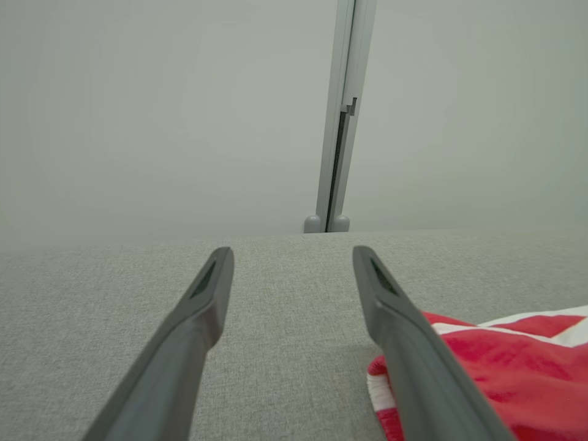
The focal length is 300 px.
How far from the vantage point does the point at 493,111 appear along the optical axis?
2.206 ft

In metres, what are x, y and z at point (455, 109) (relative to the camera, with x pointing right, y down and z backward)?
(0.357, -0.246, -0.660)

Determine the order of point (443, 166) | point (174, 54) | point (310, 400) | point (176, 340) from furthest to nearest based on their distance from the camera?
point (443, 166) → point (174, 54) → point (310, 400) → point (176, 340)

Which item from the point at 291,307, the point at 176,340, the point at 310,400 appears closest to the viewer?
the point at 176,340

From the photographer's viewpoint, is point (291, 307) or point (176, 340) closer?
point (176, 340)

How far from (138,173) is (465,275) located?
0.60 m

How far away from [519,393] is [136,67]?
66.3 cm

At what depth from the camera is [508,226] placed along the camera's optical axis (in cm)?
83.4

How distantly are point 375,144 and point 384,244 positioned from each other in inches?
14.20

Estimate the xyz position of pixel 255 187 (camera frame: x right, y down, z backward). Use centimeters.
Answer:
(-8.6, -7.4, -67.4)

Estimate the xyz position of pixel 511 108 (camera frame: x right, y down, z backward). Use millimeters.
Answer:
(498, -259, -674)

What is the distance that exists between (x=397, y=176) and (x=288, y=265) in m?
0.50

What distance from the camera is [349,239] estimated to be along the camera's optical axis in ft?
1.26

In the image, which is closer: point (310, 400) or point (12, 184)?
point (310, 400)

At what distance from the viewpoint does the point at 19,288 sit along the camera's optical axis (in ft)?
0.88

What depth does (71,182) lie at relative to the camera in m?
0.60

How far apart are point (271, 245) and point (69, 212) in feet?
1.70

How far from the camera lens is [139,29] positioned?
51.2 cm

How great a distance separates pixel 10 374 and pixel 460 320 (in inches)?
12.90

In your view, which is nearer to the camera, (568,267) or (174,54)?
(568,267)

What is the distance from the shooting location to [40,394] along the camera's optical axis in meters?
0.17

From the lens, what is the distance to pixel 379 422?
0.543ft

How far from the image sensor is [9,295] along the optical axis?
257 mm
